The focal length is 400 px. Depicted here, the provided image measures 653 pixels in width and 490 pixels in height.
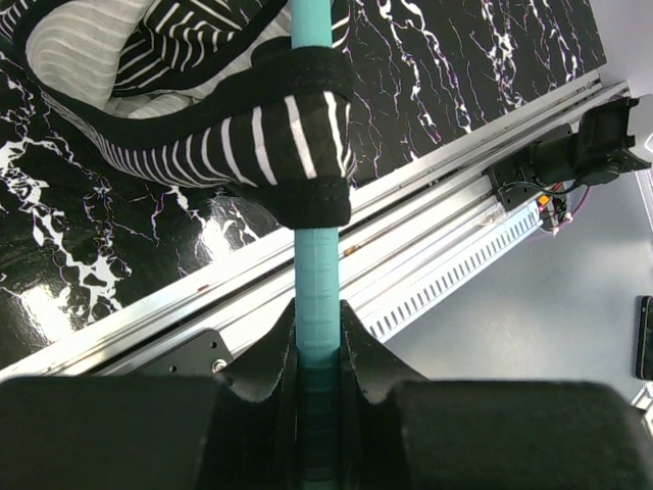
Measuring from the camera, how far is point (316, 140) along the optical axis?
0.301ft

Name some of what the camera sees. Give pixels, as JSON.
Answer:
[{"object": "teal hanger bar", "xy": [314, 277]}]

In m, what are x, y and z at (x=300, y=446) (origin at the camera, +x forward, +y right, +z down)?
(0.101, -0.007, 0.050)

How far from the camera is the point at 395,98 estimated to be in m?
0.483

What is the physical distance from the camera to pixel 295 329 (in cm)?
11.0

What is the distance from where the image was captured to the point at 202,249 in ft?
1.233

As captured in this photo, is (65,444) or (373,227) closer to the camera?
(65,444)

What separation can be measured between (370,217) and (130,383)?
437 mm

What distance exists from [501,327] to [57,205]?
0.535 m

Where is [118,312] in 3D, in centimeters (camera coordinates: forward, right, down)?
(34.3, -18.2, 5.6)

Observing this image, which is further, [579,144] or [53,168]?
[579,144]

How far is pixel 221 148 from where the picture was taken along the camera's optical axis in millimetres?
102

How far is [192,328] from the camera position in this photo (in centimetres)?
36.9

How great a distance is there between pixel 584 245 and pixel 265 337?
2.278ft

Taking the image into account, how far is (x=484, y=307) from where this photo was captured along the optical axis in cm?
53.5

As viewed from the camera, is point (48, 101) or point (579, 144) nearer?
point (48, 101)

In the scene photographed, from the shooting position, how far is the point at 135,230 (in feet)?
1.150

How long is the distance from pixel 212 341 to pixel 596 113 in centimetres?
51.4
